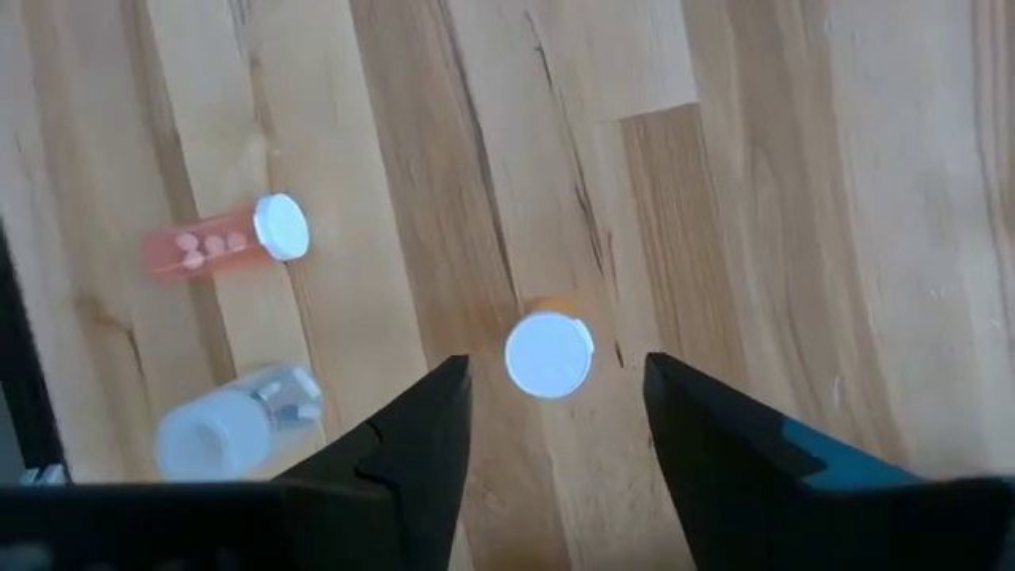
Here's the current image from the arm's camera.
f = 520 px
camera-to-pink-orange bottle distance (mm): 198
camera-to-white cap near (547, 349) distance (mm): 156
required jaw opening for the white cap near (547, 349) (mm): 26
